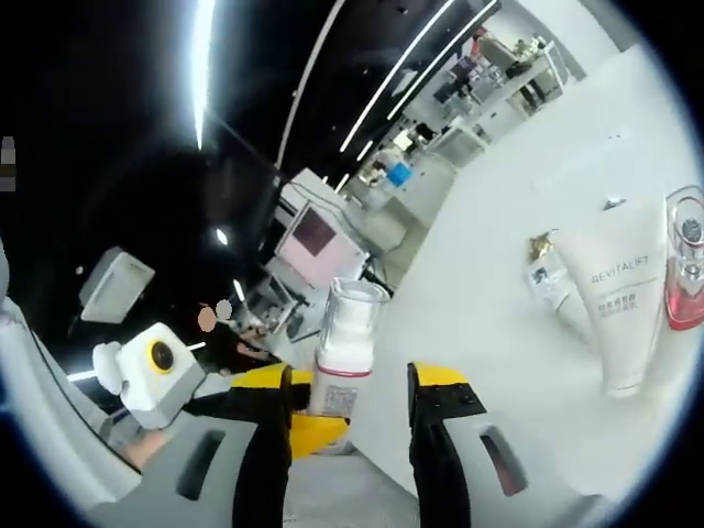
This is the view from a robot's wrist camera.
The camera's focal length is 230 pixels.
Is the spot at pixel [337, 413] located more distant from the camera compared to the spot at pixel [408, 233]? -> nope
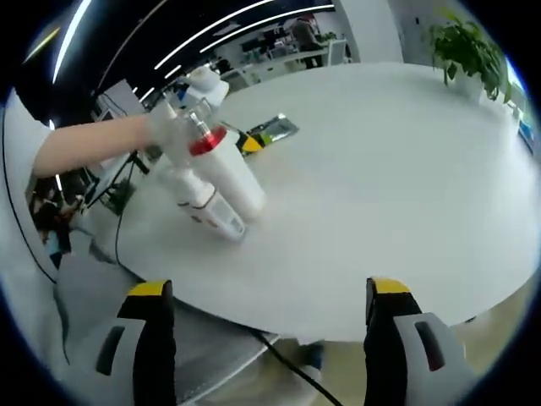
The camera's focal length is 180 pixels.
Is the sachet at [271, 129] located more distant from the camera compared to the spot at pixel [245, 293]? -> yep
